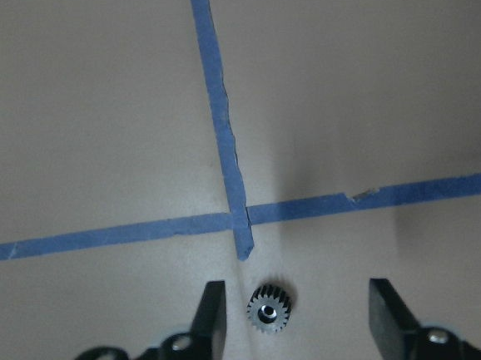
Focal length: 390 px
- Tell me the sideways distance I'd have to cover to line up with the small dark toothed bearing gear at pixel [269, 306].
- It's 1.1 cm left.
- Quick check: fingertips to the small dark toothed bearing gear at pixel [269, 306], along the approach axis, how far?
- Roughly 3.8 cm ahead of the tips.
